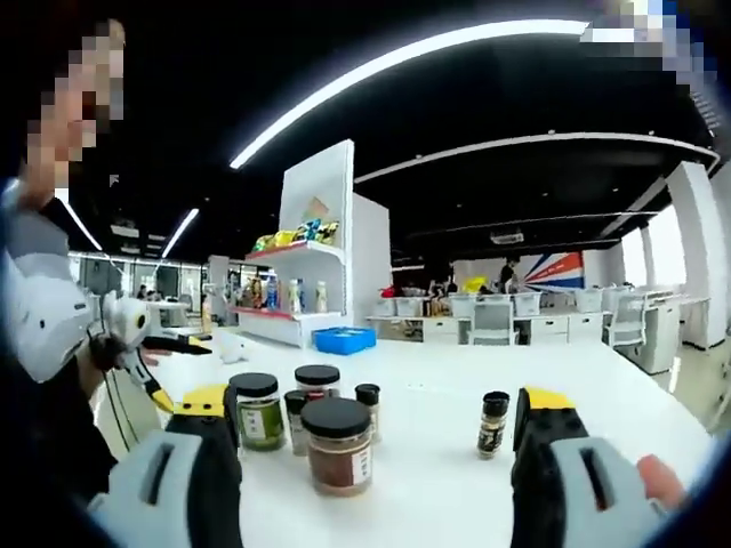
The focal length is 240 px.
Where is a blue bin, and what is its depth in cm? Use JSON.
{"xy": [344, 341], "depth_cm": 100.8}
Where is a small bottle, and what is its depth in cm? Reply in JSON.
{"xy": [496, 402], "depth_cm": 27.0}
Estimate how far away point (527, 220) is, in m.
4.327
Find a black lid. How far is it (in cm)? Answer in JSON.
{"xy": [328, 417], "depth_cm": 23.3}
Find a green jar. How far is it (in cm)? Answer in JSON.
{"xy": [259, 421], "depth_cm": 28.6}
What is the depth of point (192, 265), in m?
5.496
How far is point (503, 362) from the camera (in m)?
0.749
